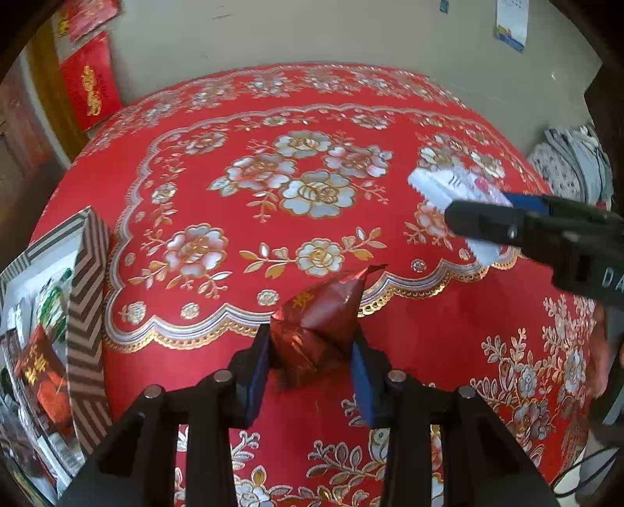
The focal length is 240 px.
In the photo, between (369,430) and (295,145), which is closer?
(369,430)

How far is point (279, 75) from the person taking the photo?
0.352 meters

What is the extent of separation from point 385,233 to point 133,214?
216 millimetres

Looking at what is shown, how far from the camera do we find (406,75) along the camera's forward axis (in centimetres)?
41.8

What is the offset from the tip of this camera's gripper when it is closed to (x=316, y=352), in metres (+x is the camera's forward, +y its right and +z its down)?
(-0.036, 0.004, 0.000)

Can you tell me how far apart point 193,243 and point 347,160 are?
0.501 feet

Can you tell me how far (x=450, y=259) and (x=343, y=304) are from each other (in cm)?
11.3

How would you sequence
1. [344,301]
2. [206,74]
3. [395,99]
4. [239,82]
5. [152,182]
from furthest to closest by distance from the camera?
1. [206,74]
2. [239,82]
3. [395,99]
4. [152,182]
5. [344,301]

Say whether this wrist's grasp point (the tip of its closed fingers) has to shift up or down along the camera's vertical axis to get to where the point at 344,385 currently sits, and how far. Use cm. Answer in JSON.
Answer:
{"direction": "down", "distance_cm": 2.8}

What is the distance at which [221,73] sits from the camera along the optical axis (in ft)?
1.271

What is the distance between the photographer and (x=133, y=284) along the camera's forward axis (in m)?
0.139

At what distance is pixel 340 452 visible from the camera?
0.098 meters

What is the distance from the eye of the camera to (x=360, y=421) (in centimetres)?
10.7

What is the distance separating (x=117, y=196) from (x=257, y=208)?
0.542 feet

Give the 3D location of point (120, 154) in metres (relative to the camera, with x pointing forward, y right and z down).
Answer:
(0.229, -0.263, -0.160)

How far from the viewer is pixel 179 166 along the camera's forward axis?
20.1 centimetres

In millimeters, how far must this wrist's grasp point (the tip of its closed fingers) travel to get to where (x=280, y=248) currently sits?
57

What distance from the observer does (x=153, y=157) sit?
0.703 feet

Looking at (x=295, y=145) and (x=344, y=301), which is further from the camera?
(x=295, y=145)

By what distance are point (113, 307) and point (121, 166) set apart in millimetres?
201

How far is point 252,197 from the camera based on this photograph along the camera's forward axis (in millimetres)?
179

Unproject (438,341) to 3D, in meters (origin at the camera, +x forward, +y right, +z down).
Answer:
(0.128, 0.081, 0.045)

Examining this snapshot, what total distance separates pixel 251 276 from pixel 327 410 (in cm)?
9.0

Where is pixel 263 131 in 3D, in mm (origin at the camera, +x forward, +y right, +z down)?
(232, -50, -153)

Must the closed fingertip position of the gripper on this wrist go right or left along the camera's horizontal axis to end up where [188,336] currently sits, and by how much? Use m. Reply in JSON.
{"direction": "left", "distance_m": 0.071}

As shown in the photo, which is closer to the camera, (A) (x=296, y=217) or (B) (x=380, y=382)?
(B) (x=380, y=382)

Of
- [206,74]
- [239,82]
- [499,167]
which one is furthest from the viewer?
[206,74]
